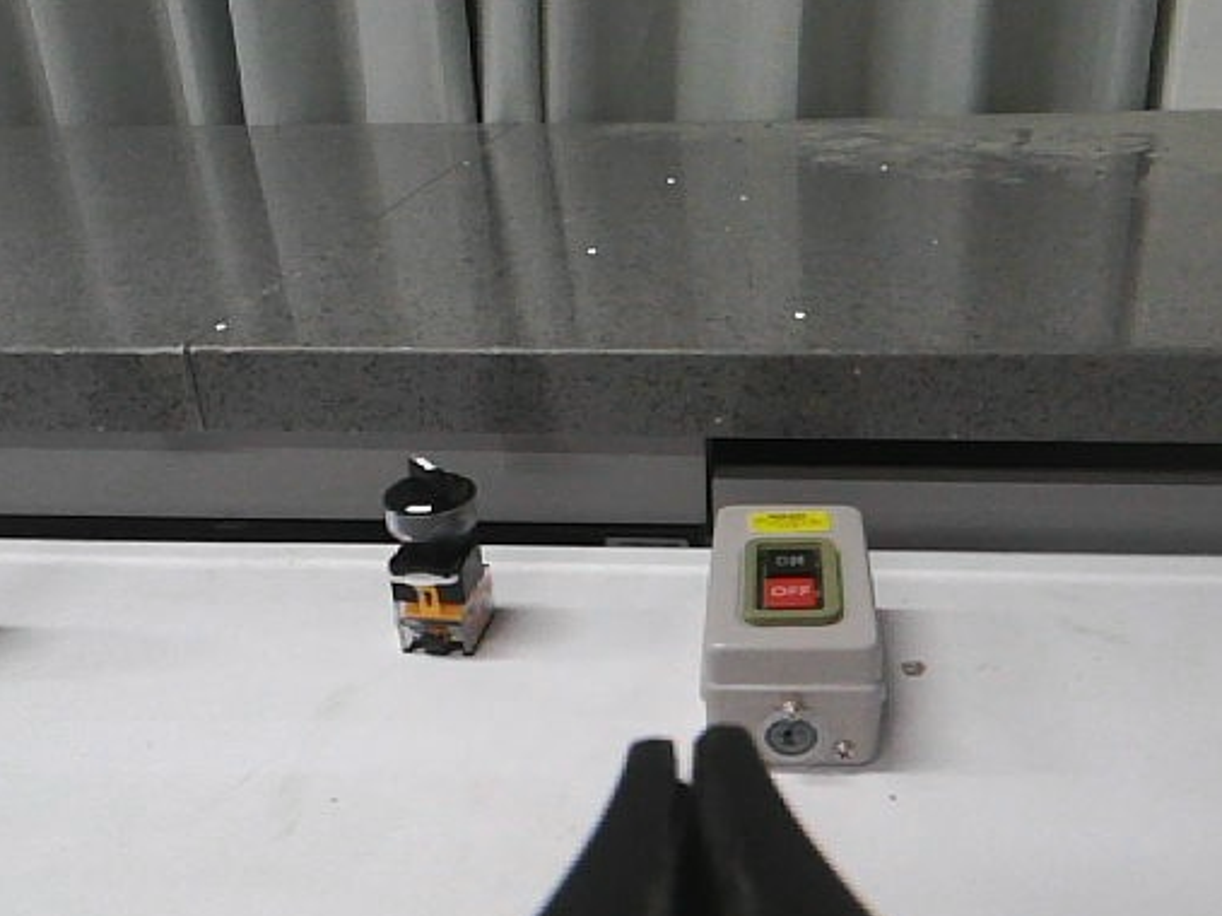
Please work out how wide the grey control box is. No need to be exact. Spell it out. Six centimetres.
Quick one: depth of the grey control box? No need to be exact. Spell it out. Thirty-eight centimetres.
